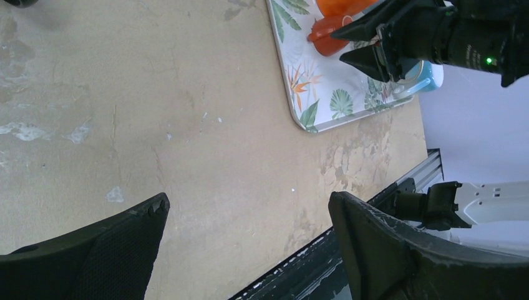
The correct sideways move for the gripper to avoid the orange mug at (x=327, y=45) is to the left.
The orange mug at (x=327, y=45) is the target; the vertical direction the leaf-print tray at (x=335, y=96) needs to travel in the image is up.
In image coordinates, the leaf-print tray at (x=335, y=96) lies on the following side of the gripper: right.
